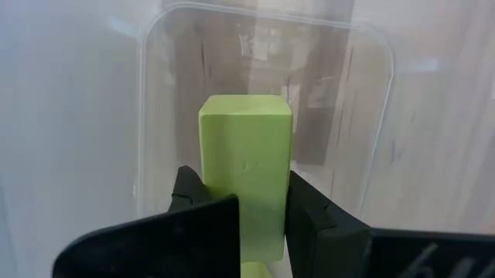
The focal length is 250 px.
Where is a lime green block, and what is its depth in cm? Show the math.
Position in the image: (244, 120)
Opposite edges: (203, 178), (288, 178)
Apparent size = 288 - 203 = 85 px
True size ≈ 2.8 cm
Distance = focal length · true size / apparent size = 250 · 2.8 / 85 = 8.2 cm
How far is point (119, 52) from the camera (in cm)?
11.2
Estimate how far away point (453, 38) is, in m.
0.115
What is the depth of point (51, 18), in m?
0.107
